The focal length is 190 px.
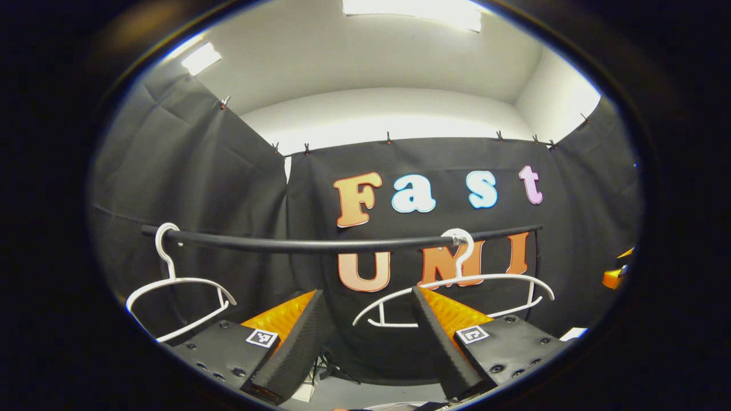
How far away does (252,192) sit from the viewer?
30.37 inches

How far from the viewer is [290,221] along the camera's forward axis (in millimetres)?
971

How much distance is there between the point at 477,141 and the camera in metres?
0.906

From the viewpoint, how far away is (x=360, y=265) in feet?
2.799

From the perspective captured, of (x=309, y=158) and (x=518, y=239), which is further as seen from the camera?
(x=309, y=158)

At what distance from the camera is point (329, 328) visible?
83.4 cm

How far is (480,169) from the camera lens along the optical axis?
0.858 metres

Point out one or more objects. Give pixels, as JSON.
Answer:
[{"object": "black rail", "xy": [320, 246]}, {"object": "small square black-and-white tag", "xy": [262, 338]}]

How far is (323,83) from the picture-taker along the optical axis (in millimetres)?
1604

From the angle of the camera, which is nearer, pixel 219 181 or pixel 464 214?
pixel 219 181

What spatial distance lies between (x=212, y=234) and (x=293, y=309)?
0.640 metres

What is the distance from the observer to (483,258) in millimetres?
727

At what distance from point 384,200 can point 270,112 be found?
1.947 metres

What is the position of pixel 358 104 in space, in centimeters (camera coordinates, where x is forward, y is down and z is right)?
(150.0, -114.5, -5.8)

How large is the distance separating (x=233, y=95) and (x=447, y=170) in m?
2.655

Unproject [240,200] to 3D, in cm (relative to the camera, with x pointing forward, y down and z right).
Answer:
(67.9, -3.9, -55.4)

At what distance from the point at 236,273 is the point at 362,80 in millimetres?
2256

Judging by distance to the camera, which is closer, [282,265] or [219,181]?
[219,181]
